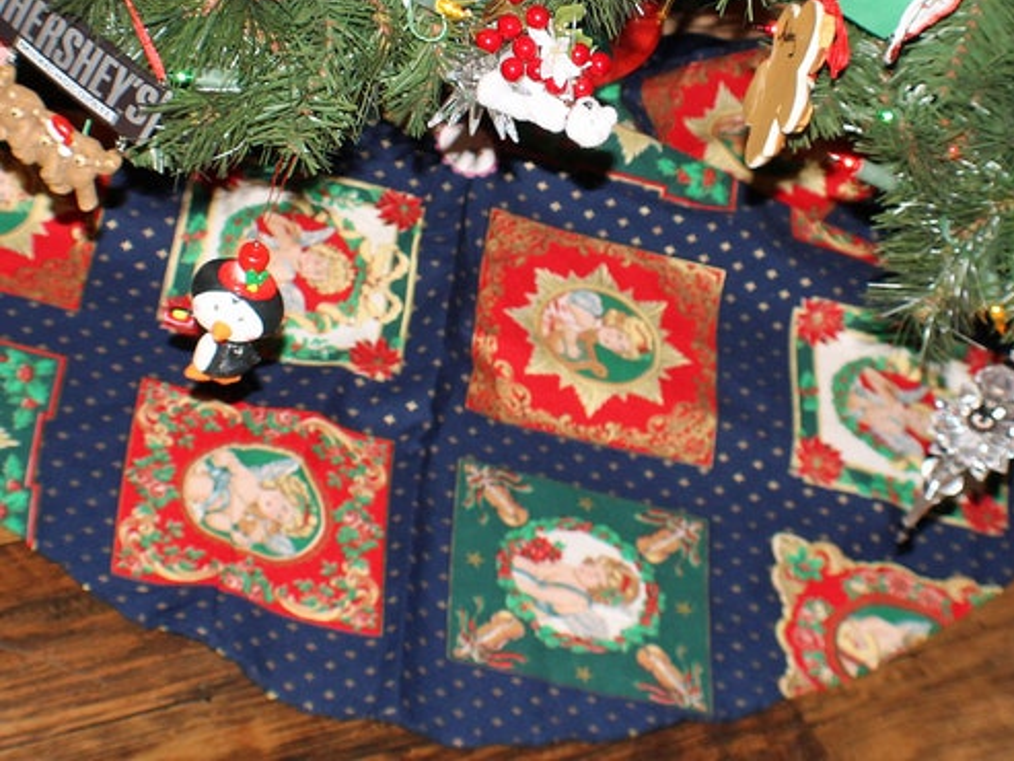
Operator: What depth would a depth sensor at the camera report for the gingerbread man ornament at column 786, row 79? (in centimetres) Roughly is fine. Digits only.
Robot: 103
Operator: The spot at pixel column 722, row 186 to the gingerbread man ornament at column 786, row 79, how far? (in centimetres) Roughly is fine. Digits only.
Robot: 41
Operator: Work out how far the red berry cluster is from the camera's viewpoint. (in centimetres) Roughly is fine. Digits only.
Robot: 100
Operator: At what distance from the camera does the spot at pixel column 321, row 95 appear? (in centimetres) Roughly is fine. Digits only.
Robot: 102
Operator: What's the z-distance of the spot at pixel column 379, row 29 from the camera? (in centimetres) Roughly is fine. Digits only.
Robot: 105
Operator: I want to know how far the spot at pixel column 550, row 541 is from the camera. (in centimetres) Roughly is fine. Digits only.
Robot: 128
Operator: What is the direct line distance between the red berry cluster at column 529, row 48 and the spot at pixel column 321, row 95? (in centimetres) Roughly is fine. Digits only.
Robot: 11
